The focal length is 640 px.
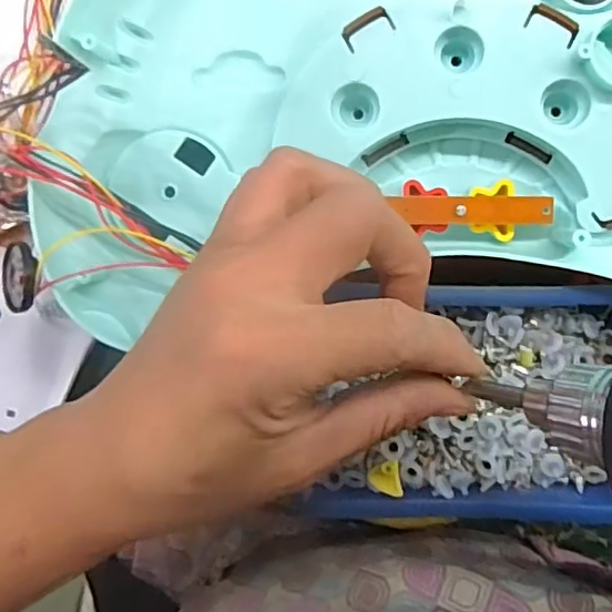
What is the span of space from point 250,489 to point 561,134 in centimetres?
18.4

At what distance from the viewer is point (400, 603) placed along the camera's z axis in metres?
0.257

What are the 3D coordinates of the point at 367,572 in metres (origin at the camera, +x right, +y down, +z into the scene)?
(0.027, 0.104, 0.273)

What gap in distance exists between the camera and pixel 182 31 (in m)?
0.269

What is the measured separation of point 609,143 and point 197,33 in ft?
0.599

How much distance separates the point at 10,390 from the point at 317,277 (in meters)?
0.217

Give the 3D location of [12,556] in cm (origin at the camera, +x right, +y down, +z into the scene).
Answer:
(-8.1, 6.8, 20.3)

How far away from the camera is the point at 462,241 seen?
27.7 centimetres

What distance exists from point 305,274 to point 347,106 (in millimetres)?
122

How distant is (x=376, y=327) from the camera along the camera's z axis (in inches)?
7.04

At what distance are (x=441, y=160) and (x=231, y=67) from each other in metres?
0.102

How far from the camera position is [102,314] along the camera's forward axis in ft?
0.885

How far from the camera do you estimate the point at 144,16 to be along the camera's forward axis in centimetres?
26.3

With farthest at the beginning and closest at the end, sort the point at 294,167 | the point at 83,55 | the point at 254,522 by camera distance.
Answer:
the point at 254,522
the point at 83,55
the point at 294,167

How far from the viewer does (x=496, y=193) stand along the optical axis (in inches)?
10.67

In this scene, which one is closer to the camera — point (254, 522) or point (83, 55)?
point (83, 55)

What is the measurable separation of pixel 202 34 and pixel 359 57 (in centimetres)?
7.0

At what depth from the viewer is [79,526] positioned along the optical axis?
0.199 metres

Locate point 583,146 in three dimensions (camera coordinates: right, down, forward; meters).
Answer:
(0.118, -0.068, 0.251)

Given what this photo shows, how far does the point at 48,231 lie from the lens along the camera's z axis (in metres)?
0.262

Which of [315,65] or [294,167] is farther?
[315,65]

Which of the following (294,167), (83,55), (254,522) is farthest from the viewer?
(254,522)
